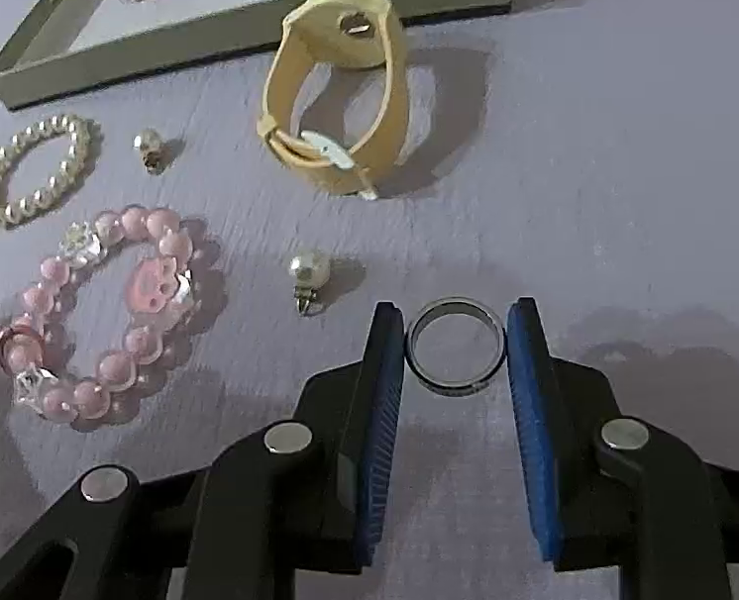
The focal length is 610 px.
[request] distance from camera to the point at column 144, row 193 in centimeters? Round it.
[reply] 24 centimetres.
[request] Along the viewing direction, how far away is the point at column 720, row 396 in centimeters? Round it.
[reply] 14 centimetres.
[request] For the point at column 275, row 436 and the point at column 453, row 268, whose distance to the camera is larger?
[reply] The point at column 453, row 268.
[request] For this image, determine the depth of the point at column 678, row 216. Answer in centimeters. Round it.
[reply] 17 centimetres.
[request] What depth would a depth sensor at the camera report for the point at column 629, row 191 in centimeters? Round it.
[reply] 18 centimetres.
